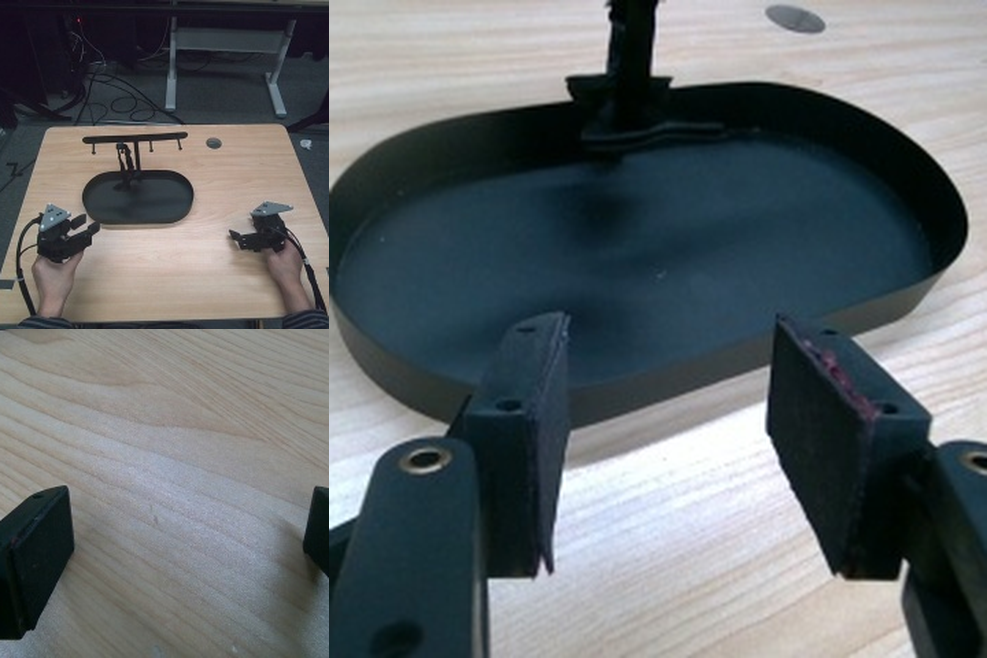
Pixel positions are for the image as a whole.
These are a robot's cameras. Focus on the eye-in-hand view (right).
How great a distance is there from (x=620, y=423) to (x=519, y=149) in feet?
0.498

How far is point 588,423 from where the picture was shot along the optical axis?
0.694 feet

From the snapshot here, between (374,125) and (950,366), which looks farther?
(374,125)

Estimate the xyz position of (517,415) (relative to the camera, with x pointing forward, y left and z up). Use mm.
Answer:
(72, 18, -11)

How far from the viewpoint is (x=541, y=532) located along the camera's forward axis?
7.7 cm

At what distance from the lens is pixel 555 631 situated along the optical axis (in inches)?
6.70

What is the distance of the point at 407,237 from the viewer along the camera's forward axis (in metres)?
0.250

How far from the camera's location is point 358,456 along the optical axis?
0.189m

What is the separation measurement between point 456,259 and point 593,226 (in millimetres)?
66

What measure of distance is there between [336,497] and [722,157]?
0.255 meters

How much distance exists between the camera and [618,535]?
0.630 feet

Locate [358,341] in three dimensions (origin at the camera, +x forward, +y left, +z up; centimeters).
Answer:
(19.2, 10.1, -0.4)

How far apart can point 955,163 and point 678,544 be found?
0.315 m

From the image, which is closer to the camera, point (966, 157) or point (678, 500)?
point (678, 500)

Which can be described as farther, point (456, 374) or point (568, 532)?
point (456, 374)

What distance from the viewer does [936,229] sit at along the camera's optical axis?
0.319 m

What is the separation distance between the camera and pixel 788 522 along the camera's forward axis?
208 millimetres
